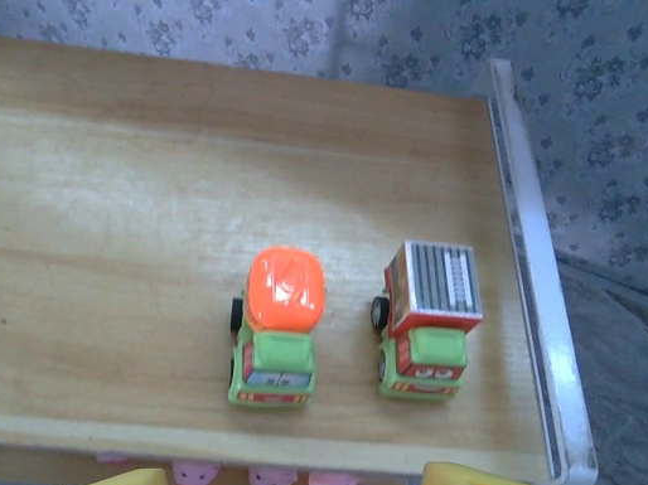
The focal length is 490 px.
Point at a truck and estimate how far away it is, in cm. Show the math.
Position in the image: (279, 308)
Edges: (266, 407), (284, 247)
Size in the image = √((284 − 266)² + (407 − 247)²) = 161 px
True size ≈ 5.7 cm
Distance from the camera = focal length × true size ÷ size in the image = 490 × 5.7 ÷ 161 = 17.3 cm
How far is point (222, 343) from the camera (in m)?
0.19
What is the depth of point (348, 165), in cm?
23.5
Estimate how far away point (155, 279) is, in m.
0.20
